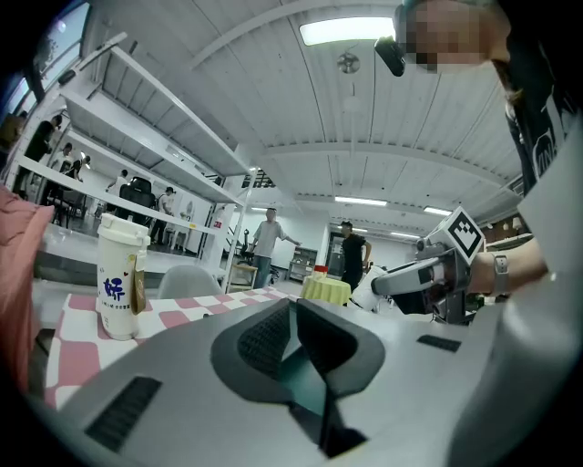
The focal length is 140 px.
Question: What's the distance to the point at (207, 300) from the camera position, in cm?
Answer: 37.9 cm

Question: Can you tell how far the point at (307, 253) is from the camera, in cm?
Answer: 449.3 cm

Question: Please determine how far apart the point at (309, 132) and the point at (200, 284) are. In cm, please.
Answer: 246.2 cm

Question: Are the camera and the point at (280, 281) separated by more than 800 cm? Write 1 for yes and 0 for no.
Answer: 0

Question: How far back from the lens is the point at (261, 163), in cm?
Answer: 262.2 cm

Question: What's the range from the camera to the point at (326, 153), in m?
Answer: 2.070 m

